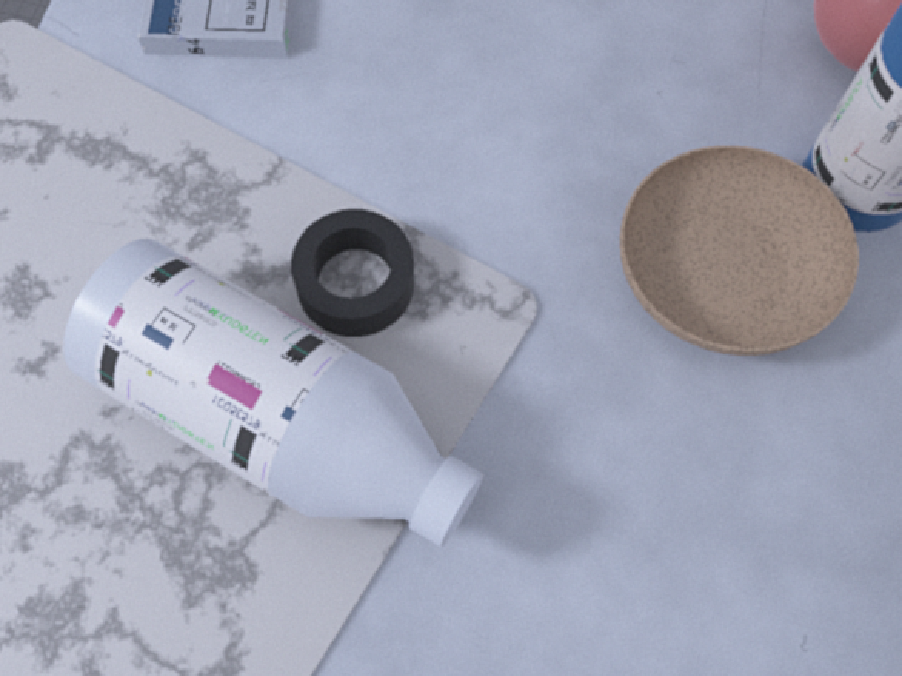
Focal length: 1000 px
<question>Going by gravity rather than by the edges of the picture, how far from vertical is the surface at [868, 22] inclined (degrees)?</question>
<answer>20 deg</answer>
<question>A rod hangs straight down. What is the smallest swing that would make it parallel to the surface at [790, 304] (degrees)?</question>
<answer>66 deg</answer>
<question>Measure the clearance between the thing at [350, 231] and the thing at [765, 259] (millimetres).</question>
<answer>83 millimetres</answer>
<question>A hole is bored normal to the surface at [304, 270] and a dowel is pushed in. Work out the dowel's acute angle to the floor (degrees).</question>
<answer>90 deg</answer>
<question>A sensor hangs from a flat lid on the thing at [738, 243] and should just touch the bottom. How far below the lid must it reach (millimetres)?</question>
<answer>20 millimetres</answer>
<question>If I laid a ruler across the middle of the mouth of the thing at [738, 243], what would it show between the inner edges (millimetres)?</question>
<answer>91 millimetres</answer>
